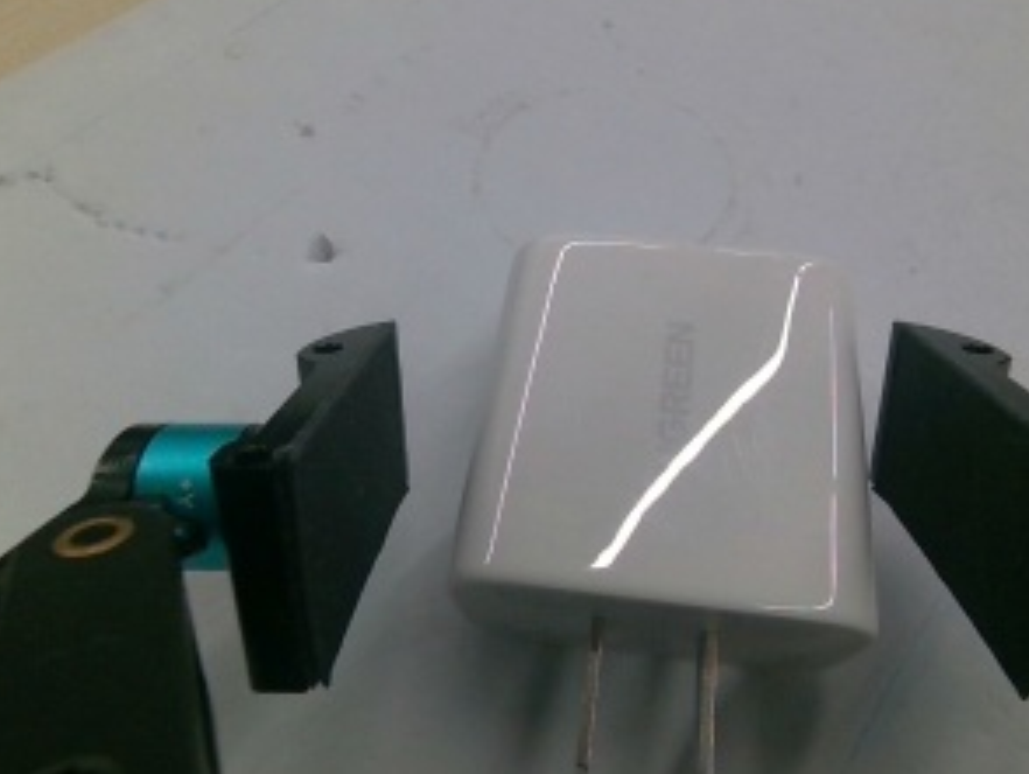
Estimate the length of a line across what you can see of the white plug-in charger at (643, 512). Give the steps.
Physical size ≈ 4.1 cm
Edge pixels: (463, 500), (869, 527)
Apparent size = √((869 - 463)² + (527 - 500)²) = 407 px
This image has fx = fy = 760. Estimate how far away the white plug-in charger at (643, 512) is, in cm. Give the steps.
Depth = focal length · physical size / apparent size = 760 · 4.1 / 407 = 7.7 cm
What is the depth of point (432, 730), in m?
0.096
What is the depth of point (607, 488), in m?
0.076
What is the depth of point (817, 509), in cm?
7.5
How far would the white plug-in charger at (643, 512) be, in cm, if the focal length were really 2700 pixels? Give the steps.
Depth = focal length · physical size / apparent size = 2700 · 4.1 / 407 = 27.2 cm
